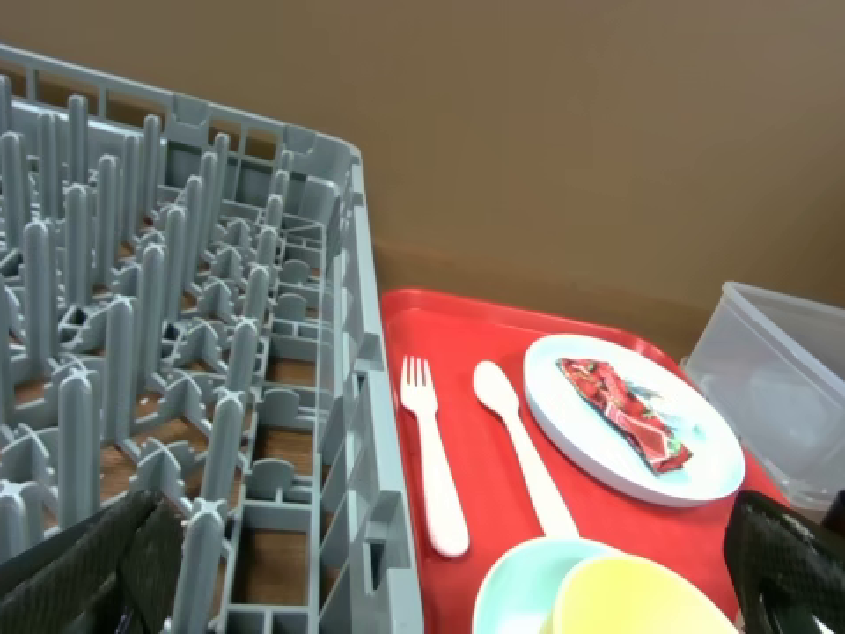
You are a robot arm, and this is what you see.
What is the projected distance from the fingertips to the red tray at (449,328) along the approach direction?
36.9 centimeters
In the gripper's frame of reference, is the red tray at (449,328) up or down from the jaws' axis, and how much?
15.3 centimeters down
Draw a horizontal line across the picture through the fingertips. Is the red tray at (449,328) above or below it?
above
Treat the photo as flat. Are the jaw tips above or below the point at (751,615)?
above
